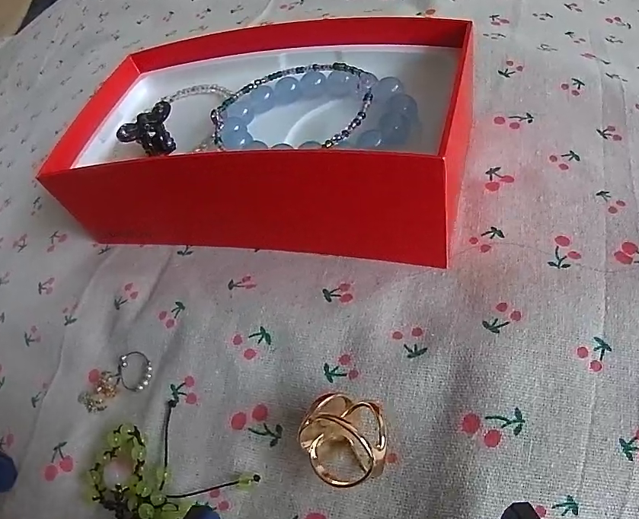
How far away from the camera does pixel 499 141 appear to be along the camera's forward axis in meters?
0.20

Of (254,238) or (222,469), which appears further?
(254,238)

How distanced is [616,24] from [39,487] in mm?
421

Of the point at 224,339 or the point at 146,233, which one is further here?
the point at 146,233

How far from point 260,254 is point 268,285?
0.69 inches

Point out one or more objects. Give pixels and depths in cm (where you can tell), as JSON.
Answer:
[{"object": "little charm", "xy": [99, 388], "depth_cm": 17.6}, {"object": "green bead bracelet", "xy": [130, 489]}, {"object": "big gold ring", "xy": [343, 440]}, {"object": "blue bead bracelet", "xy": [314, 108]}, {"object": "dark clip", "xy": [147, 131], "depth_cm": 18.8}, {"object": "silver ring", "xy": [134, 372]}]

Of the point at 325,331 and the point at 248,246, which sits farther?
the point at 248,246

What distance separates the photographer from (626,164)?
178mm

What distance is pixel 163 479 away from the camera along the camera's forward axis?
0.14m

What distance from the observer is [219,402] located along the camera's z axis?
0.16m

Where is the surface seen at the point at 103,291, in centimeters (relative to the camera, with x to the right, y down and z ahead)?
(-10.2, 1.0, 20.5)

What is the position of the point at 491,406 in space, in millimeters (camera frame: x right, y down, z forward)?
(52, 43, 130)

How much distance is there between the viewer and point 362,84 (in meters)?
0.17

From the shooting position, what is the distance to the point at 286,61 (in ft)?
0.69

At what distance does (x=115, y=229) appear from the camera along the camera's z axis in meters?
0.21

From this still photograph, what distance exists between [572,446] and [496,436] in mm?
24

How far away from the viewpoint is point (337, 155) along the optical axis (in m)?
0.14

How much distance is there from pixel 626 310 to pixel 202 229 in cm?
16.6
